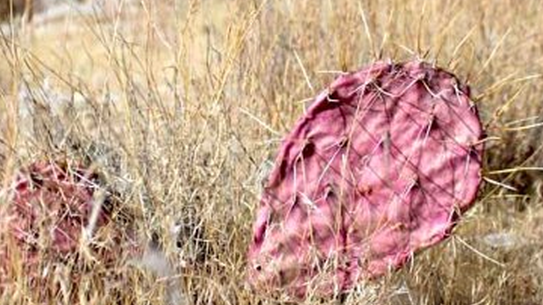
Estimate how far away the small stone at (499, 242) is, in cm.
236.9
